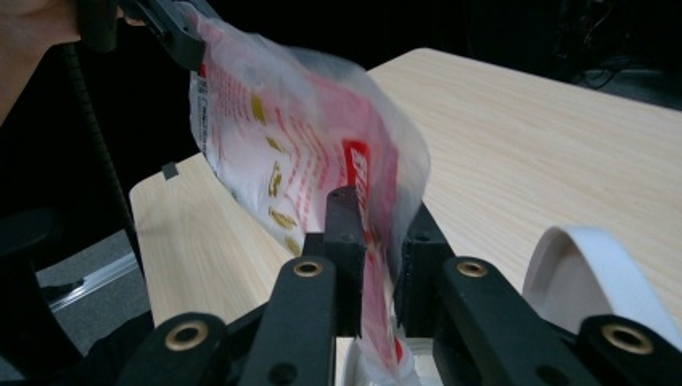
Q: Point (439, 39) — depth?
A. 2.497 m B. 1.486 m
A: B
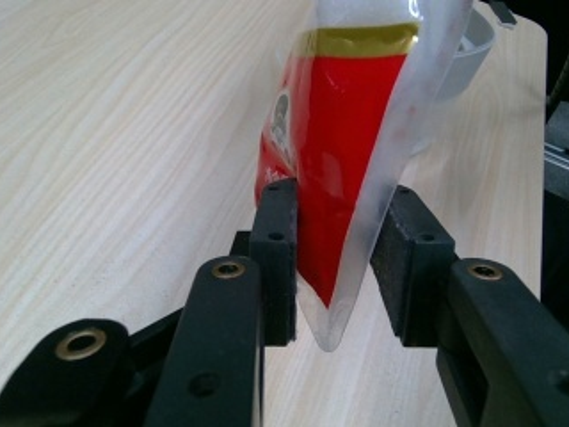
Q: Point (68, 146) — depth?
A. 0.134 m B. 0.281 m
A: B
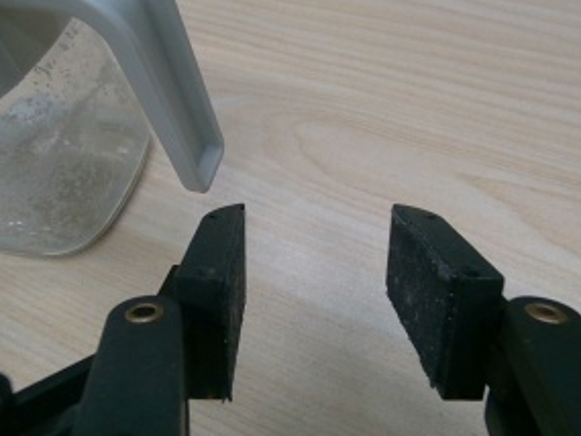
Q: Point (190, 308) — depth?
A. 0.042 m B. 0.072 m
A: B
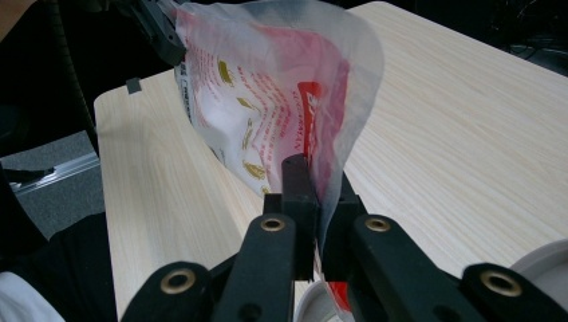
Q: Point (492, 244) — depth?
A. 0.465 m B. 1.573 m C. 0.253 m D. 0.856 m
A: C
